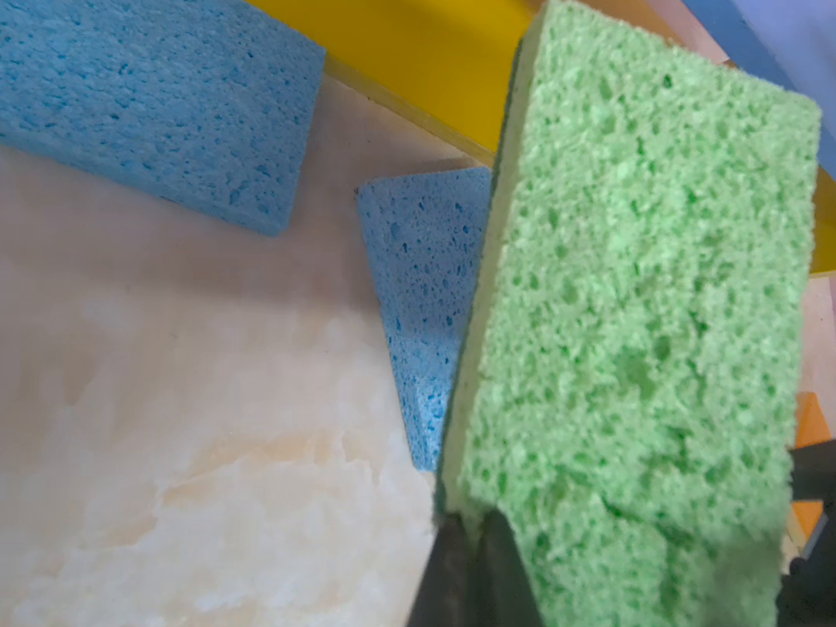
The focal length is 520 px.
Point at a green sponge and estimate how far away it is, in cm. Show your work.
Pixel: (625, 390)
Edge pixels: (471, 317), (800, 359)
Span in pixels = √((800 - 471)² + (359 - 317)²) = 332 px
Real span ≈ 6.7 cm
Depth = focal length · real span / span in pixels = 520 · 6.7 / 332 = 10.5 cm
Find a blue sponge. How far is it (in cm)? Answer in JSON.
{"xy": [13, 21], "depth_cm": 14.9}
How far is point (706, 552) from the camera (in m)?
0.096
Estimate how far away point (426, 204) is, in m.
0.237
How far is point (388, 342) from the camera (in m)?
0.224
